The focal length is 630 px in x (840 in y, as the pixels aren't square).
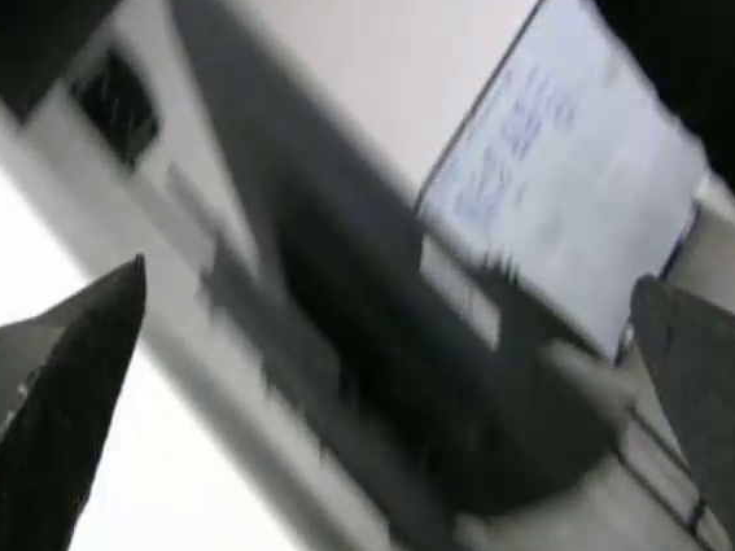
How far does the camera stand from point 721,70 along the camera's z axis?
0.956 m

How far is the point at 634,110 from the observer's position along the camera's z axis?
8.910 feet

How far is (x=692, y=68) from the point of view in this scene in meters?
0.989

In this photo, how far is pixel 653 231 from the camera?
101.36 inches

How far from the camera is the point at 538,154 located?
8.732ft

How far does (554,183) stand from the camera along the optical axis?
2.633 m

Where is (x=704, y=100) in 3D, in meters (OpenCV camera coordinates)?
(0.521, -0.203, 1.004)

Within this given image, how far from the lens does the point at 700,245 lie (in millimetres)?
2601

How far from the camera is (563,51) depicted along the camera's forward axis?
2810mm

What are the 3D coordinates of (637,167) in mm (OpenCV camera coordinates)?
(1109, -331, 2661)

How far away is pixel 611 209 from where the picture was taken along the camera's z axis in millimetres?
2596

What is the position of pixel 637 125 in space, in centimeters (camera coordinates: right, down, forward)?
(112.6, -47.1, 270.6)
